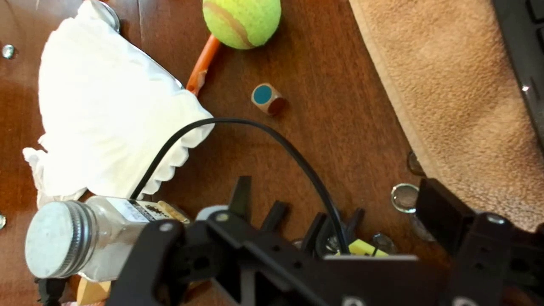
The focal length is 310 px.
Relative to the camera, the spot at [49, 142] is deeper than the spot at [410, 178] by 14.4 centimeters.
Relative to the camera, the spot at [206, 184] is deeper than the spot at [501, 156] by 9.4 centimeters.
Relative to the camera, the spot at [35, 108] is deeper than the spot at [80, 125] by 11.4 centimeters.
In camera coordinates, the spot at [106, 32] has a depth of 23.3 centimeters.
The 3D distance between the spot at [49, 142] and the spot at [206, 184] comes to 21.0 centimeters.
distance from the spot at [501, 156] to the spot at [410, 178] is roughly 5.0 centimeters
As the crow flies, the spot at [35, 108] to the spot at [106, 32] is 25.9 centimeters.
